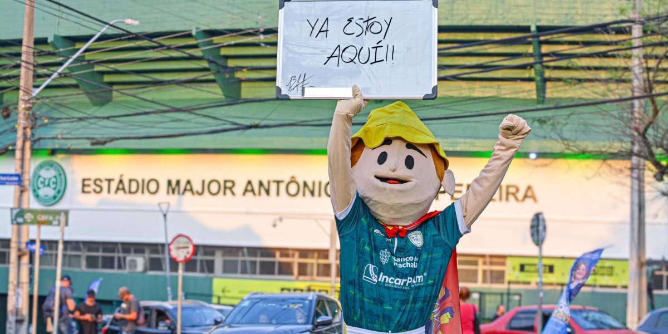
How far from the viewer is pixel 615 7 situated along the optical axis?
23.5 metres

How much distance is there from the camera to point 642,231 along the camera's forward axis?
21.2 metres

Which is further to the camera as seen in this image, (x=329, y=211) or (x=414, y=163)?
(x=329, y=211)

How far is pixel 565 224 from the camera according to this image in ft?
93.4

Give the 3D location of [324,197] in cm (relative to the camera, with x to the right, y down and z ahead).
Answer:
(-30, 96, 2989)

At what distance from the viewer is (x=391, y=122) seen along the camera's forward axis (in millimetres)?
6082

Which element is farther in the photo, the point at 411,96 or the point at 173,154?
the point at 173,154

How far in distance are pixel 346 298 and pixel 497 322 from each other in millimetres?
13636

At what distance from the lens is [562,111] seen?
26.0 metres

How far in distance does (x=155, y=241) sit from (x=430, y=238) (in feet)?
84.9

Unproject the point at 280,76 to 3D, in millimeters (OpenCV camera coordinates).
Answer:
(-317, -540, 5738)

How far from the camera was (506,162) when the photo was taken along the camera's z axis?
5.96 m

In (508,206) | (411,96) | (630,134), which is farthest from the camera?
(508,206)

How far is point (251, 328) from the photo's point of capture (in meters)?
12.0

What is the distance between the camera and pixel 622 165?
87.5ft

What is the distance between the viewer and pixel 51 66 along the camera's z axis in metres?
27.3

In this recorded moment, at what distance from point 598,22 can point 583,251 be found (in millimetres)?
7555

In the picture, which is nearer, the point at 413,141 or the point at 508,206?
the point at 413,141

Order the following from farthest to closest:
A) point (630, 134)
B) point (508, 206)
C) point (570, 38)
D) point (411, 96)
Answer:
point (508, 206)
point (570, 38)
point (630, 134)
point (411, 96)

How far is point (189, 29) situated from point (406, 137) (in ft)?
65.8

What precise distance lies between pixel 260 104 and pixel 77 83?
541 centimetres

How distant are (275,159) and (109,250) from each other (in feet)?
21.3

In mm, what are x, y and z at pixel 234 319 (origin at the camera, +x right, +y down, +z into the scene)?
(-1348, 2053, 12969)
